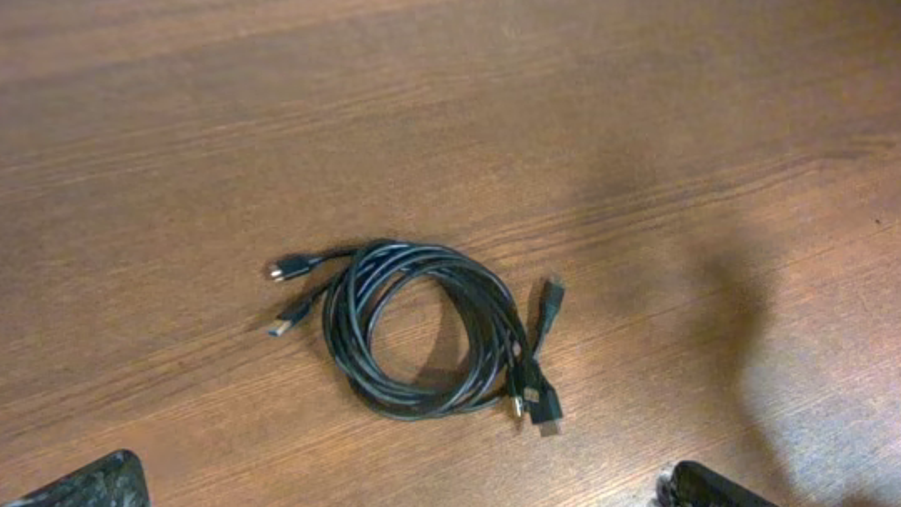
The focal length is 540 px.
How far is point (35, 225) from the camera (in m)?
0.372
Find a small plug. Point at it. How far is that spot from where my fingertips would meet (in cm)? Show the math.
Where the fingertips would meet: pixel (411, 486), depth ≈ 9.5 cm
Small plug: pixel (294, 266), depth ≈ 38.4 cm
Forward = object depth - fingertip depth = 38.4 - 9.5 = 28.9 cm
Right of the fingertips ≈ -8.5 cm
Down from the fingertips ≈ -5.4 cm
Straight-line distance = √(forward² + right² + down²) = √(28.9² + (-8.5)² + (-5.4)²) = 30.6 cm
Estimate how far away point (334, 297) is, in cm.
37.4
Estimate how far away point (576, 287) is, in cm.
42.3
